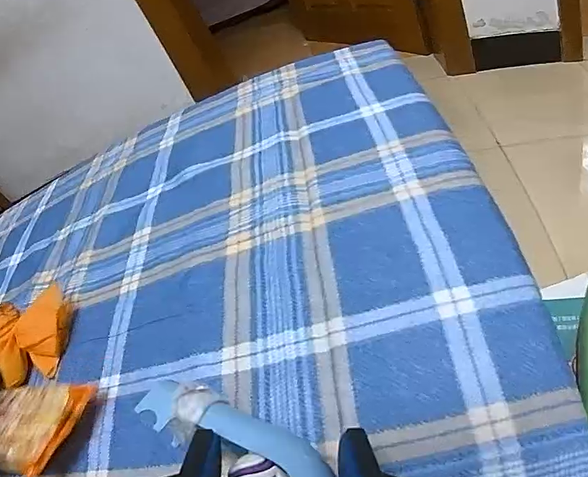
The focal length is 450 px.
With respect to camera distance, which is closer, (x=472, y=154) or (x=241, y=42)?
(x=472, y=154)

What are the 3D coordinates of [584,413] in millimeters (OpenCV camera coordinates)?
(91, 49, 108)

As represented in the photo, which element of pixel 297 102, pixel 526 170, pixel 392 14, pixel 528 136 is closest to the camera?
pixel 297 102

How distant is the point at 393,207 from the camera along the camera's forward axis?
0.646 feet

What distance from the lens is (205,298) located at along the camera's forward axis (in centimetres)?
20.0

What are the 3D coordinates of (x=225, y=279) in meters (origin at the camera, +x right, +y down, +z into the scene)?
(-0.032, 0.019, 0.205)

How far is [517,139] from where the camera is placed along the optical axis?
42.95 inches

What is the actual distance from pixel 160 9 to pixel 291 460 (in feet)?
5.003

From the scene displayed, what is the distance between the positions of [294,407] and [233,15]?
3394 millimetres

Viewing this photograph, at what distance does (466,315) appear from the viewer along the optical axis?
5.76 inches

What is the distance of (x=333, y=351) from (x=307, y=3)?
217.8 centimetres

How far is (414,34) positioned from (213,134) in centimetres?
155.7

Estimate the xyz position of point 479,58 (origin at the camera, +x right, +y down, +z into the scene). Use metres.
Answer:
(0.639, -0.656, 1.377)

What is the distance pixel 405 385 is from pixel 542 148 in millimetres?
1136

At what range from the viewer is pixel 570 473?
0.096 meters

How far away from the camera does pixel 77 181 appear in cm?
38.2

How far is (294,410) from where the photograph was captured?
14.4cm

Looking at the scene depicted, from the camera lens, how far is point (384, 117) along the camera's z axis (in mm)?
254

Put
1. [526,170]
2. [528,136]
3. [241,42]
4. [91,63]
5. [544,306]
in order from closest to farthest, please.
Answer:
[544,306], [526,170], [528,136], [91,63], [241,42]

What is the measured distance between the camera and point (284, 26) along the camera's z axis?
2.562 m

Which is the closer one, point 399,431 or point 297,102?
point 399,431

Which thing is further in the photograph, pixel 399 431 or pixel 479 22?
pixel 479 22

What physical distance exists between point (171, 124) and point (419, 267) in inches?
10.97
